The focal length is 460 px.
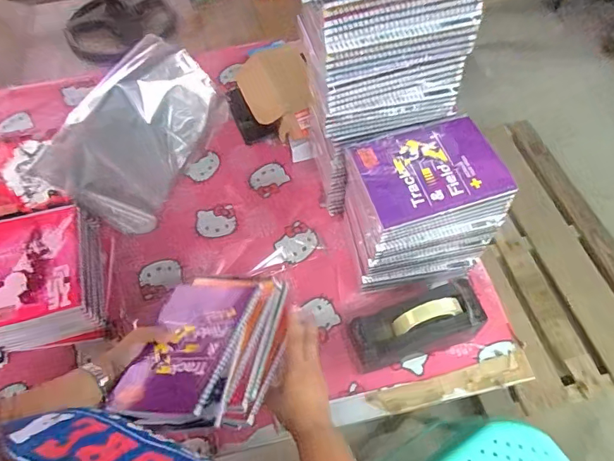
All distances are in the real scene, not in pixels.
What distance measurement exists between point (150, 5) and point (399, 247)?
5.090 ft

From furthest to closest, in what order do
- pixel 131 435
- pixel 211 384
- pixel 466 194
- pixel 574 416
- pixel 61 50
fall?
pixel 61 50 → pixel 574 416 → pixel 466 194 → pixel 211 384 → pixel 131 435

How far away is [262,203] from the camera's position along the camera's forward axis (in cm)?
91.8

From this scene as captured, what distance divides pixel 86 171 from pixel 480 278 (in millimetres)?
739

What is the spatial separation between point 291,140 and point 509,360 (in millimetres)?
579

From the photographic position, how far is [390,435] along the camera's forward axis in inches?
51.95

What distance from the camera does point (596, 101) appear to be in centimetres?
197.6

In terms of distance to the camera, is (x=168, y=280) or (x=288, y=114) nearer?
(x=168, y=280)

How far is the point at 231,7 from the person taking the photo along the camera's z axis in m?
1.770

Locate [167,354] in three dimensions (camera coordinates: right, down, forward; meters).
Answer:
(-0.186, 0.165, 0.605)

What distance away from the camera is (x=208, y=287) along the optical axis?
68.3 centimetres

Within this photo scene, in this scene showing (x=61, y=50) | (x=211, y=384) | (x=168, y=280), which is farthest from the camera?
(x=61, y=50)

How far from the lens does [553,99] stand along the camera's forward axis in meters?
2.005

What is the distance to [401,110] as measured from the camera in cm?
68.2

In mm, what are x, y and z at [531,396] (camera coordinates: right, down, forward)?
(625, 460, 1269)

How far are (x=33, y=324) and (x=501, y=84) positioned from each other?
78.93 inches

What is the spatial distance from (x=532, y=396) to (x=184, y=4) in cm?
178.6

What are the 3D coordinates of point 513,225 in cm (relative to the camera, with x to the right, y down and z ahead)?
(68.5, -1.6, 151.4)

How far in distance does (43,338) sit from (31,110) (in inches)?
23.02

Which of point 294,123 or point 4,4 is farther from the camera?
point 4,4

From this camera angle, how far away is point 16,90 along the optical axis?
3.484ft

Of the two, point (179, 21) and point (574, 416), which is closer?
point (574, 416)

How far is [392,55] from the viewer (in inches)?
23.35
